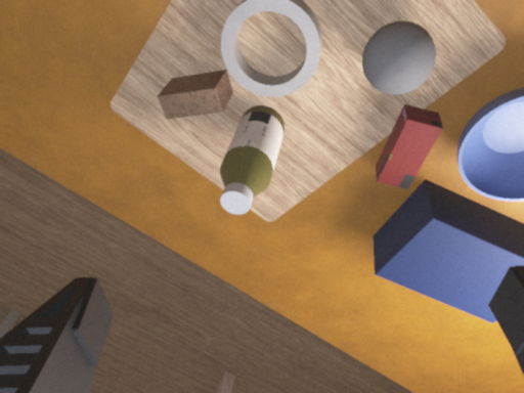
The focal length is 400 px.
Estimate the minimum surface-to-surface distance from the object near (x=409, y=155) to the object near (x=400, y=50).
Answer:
3 cm
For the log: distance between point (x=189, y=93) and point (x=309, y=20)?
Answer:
14 cm
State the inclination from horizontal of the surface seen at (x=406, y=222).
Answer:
90 deg
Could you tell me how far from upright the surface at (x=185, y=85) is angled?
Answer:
0 deg
